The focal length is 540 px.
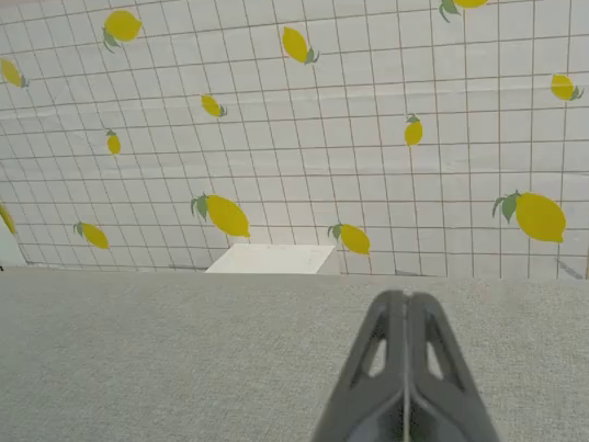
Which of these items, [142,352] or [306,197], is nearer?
[142,352]

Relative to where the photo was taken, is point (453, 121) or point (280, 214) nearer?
point (453, 121)

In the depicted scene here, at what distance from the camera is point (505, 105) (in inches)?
31.43

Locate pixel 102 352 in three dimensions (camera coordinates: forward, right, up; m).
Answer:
(0.414, -0.137, -0.096)

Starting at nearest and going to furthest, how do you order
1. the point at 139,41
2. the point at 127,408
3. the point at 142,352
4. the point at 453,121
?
the point at 127,408, the point at 142,352, the point at 453,121, the point at 139,41

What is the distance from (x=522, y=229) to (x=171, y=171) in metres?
0.66

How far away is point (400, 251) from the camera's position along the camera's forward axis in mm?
976

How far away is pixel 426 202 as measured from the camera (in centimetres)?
91.7

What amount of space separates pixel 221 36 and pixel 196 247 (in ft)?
1.40

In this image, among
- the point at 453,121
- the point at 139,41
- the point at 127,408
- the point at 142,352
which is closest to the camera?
the point at 127,408

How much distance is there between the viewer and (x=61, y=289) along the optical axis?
54.9 centimetres

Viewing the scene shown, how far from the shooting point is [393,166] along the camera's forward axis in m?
0.91

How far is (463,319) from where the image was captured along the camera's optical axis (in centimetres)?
37.0

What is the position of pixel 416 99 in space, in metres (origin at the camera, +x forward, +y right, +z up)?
(0.851, 0.194, 0.193)

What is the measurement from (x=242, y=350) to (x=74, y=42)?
2.843 ft

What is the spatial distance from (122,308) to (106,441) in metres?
0.17

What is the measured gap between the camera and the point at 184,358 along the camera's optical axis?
385mm

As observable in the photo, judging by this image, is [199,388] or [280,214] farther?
[280,214]

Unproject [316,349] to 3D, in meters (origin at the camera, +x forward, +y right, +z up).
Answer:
(0.365, 0.016, -0.087)

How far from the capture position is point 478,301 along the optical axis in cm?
39.1

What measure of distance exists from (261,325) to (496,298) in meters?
0.18

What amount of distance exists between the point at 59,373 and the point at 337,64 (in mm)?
641

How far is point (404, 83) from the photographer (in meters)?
0.85
